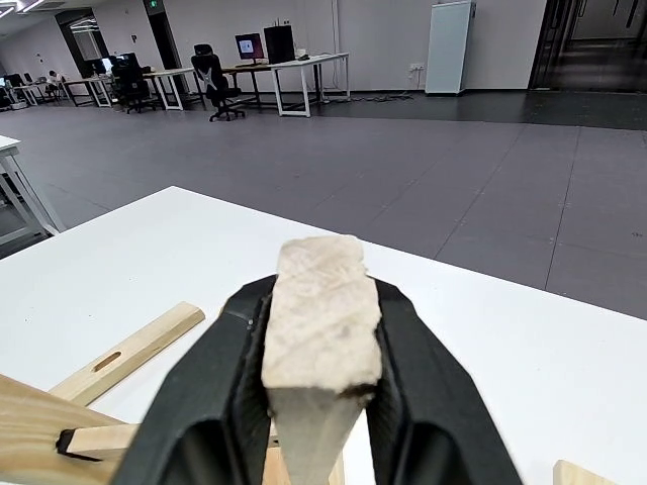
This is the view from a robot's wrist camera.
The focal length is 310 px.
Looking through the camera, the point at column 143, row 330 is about 0.36 meters away.
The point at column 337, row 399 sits 0.06 meters from the camera.
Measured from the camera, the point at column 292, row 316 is 0.07 meters away.
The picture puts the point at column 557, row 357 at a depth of 0.30 meters.
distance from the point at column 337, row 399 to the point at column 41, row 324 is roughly 0.52 meters
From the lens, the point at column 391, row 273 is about 0.42 meters away.
